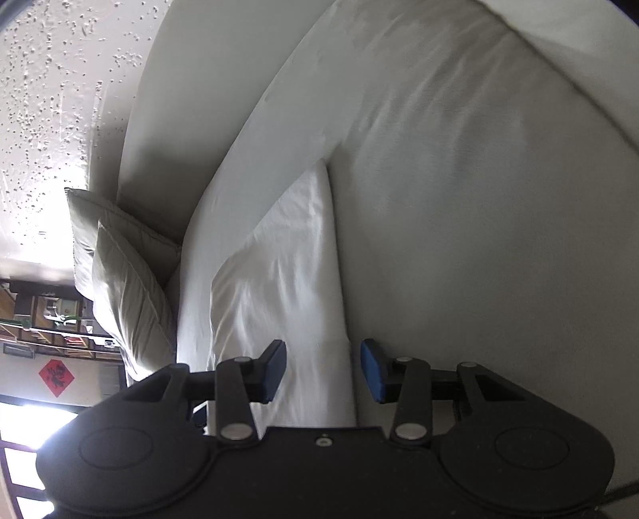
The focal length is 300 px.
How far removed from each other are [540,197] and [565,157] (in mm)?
25

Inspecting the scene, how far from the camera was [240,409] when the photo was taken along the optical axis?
0.209 ft

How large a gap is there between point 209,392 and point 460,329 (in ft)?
0.358

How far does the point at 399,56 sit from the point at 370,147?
9.8cm

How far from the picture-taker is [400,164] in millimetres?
180

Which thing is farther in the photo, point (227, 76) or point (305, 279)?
point (227, 76)

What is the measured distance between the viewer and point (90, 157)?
24.77 inches

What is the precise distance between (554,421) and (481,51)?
0.212m

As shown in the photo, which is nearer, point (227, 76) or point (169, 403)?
point (169, 403)

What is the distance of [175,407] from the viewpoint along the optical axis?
61 millimetres

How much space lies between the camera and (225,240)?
0.430m

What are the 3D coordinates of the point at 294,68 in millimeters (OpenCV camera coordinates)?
(-42, -299, 355)

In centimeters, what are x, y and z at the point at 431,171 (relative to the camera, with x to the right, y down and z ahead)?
(6.3, -5.9, 15.8)

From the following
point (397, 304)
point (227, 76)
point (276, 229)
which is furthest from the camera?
point (227, 76)

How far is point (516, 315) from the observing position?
105 mm

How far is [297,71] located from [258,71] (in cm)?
8.4

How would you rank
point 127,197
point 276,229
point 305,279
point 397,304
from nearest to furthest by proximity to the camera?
point 397,304 → point 305,279 → point 276,229 → point 127,197

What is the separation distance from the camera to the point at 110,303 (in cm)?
66.3

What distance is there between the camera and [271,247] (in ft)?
0.813

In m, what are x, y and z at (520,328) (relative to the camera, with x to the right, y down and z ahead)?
(0.082, 0.023, 0.102)

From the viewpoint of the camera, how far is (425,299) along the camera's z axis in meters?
0.146

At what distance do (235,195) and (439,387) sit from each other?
41.4 cm
